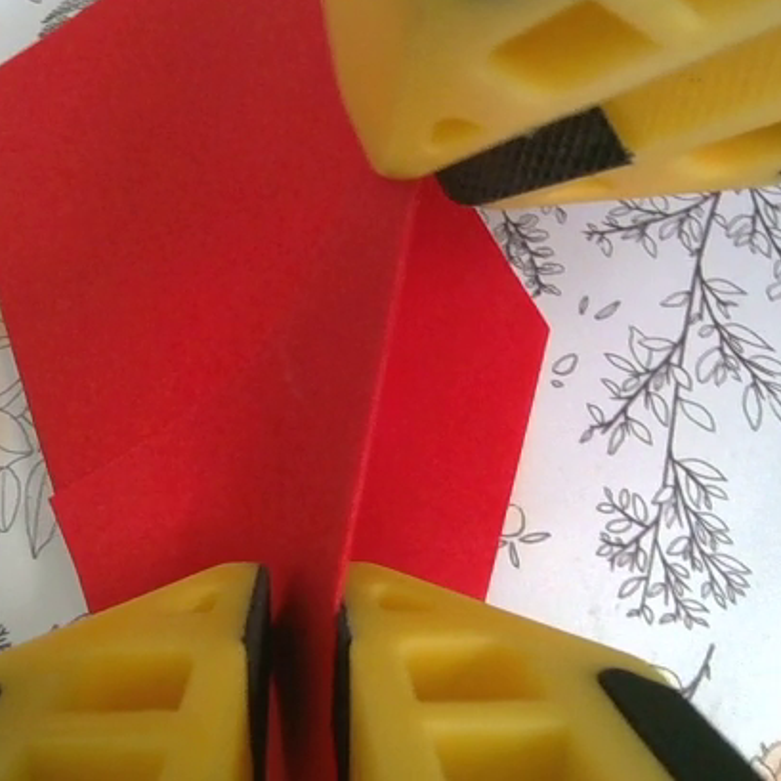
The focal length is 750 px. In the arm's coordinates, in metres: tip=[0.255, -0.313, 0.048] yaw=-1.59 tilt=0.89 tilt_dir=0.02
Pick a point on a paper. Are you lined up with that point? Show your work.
Paper: at (201, 247)
Spot straight below the gripper: (297, 596)
Error right in the image ≈ -0.018 m
Error up in the image ≈ 0.064 m
Image right, in the arm's axes = (cos(yaw), sin(yaw)) = (cos(-1.59), sin(-1.59)) = (-0.019, -1.000)
Image up, in the arm's axes = (-sin(yaw), cos(yaw)) = (1.000, -0.019)
Move = error right × image right + error up × image up = -0.018 × (-0.019, -1.000) + 0.064 × (1.000, -0.019) = (0.064, 0.017) m
Goal = tip + move = (0.255, -0.313) + (0.064, 0.017) = (0.319, -0.296) m
Distance to move = √(0.064² + 0.017²) = 0.066 m
Lined up (within 0.02 m)? 0.066 ≥ 0.02, so no
